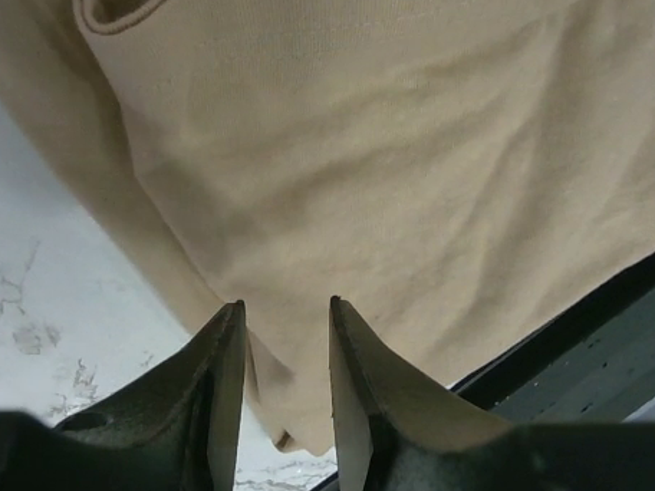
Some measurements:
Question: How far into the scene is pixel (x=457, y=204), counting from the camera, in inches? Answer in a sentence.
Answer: The distance from the camera to pixel (x=457, y=204) is 7.7 in.

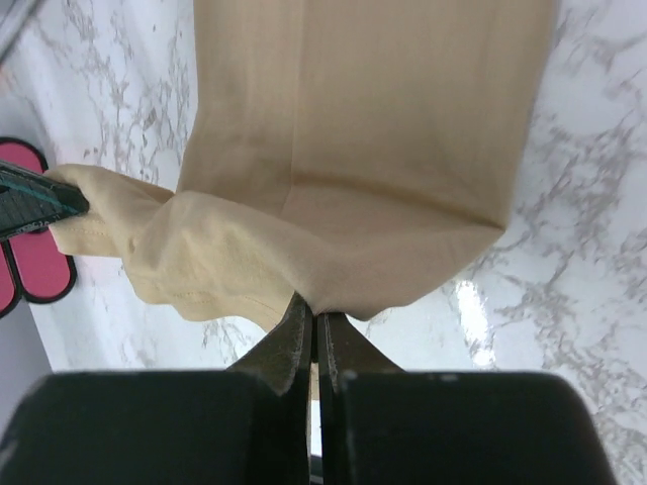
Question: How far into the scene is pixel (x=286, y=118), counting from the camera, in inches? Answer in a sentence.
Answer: The distance from the camera to pixel (x=286, y=118) is 9.6 in.

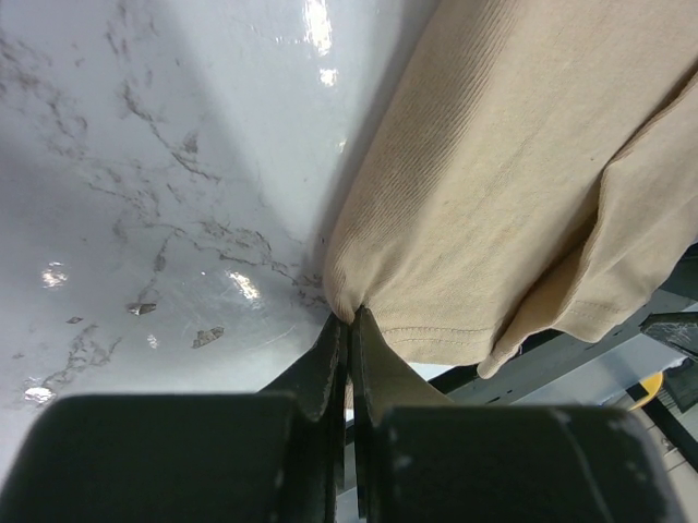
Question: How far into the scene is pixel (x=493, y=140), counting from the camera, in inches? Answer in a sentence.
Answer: The distance from the camera to pixel (x=493, y=140) is 4.3 in.

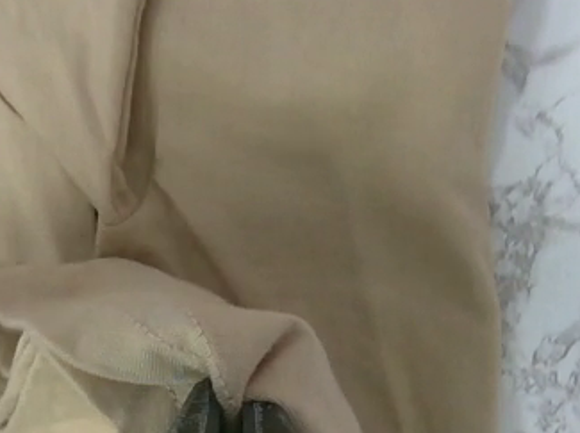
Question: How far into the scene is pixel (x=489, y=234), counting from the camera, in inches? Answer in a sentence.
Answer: The distance from the camera to pixel (x=489, y=234) is 7.8 in.

